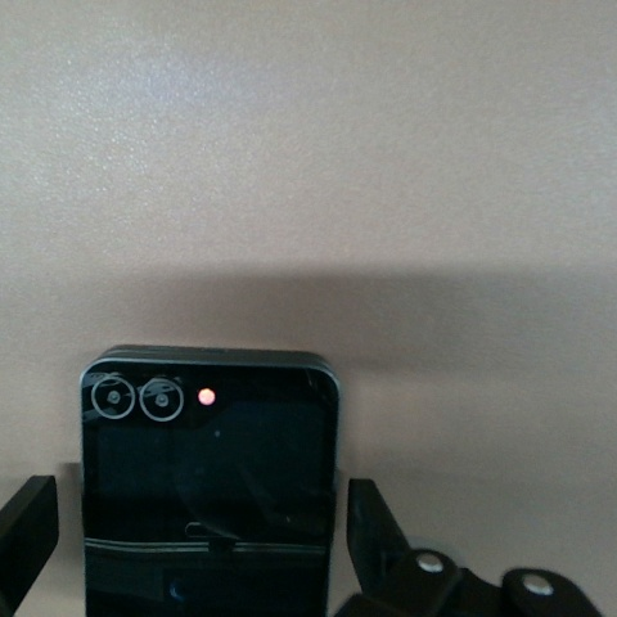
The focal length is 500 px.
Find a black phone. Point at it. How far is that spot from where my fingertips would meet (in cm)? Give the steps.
Where the fingertips would meet: pixel (206, 491), depth ≈ 16.4 cm
Black phone: pixel (208, 444), depth ≈ 14.0 cm
Ahead = object depth − fingertip depth = 14.0 − 16.4 = -2.4 cm
Right of the fingertips ≈ 0.2 cm
Down from the fingertips ≈ -2.2 cm
Total distance = √(ahead² + right² + down²) = √((-2.4)² + 0.2² + (-2.2)²) = 3.3 cm
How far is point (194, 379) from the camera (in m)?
0.137
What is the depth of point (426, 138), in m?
0.136
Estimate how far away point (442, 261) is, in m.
0.141
